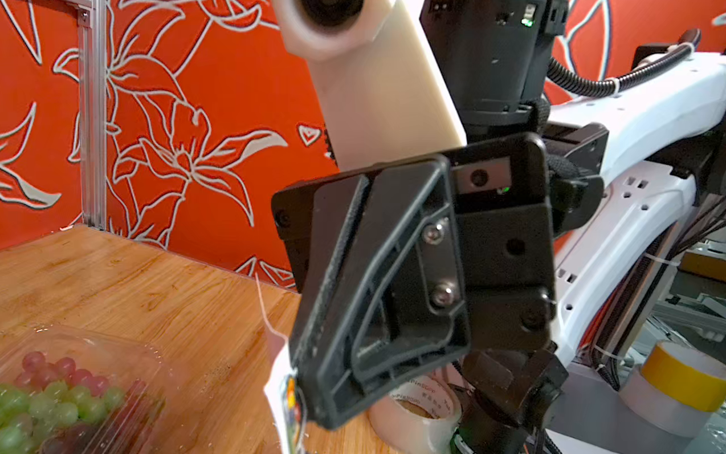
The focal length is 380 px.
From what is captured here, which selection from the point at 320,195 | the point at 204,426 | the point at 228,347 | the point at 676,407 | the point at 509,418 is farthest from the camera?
the point at 676,407

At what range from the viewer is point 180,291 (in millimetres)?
581

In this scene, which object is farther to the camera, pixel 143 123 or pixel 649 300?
pixel 143 123

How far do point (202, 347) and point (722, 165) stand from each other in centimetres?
55.3

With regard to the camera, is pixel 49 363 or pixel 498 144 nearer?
pixel 498 144

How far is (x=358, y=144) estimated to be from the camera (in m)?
0.16

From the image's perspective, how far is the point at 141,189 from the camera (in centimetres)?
75.7

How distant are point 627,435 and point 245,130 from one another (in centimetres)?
73.7

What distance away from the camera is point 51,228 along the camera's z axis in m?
0.67

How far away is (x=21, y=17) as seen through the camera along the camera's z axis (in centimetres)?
54.3

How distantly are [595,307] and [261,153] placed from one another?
1.832 ft

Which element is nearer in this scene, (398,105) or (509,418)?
(398,105)

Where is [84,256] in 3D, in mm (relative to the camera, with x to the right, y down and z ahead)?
(-483, 47, 591)

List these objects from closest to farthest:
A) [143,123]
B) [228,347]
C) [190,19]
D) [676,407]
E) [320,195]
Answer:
[320,195]
[228,347]
[676,407]
[190,19]
[143,123]

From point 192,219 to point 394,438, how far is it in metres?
0.57

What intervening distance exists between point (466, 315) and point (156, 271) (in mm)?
624

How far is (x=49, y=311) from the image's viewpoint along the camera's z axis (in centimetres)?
44.5

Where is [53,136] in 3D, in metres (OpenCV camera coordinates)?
(-0.575, -0.160, 0.639)

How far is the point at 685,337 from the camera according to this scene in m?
1.13

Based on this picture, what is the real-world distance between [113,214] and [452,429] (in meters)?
0.77

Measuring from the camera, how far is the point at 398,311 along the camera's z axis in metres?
0.13

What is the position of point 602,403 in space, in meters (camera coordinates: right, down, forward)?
(0.351, 0.251, 0.625)

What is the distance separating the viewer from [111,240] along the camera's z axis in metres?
0.67
